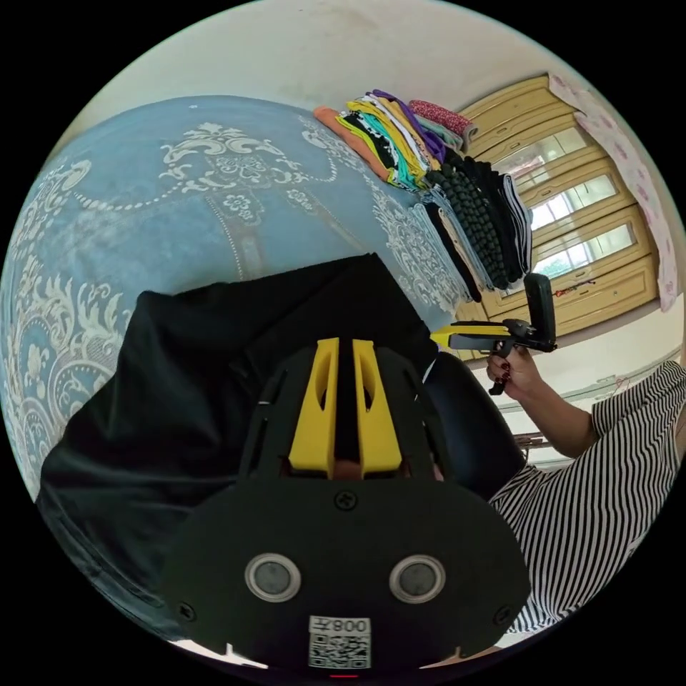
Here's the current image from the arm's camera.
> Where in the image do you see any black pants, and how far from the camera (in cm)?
(214, 371), 14.5 cm
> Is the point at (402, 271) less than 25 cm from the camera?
Nope
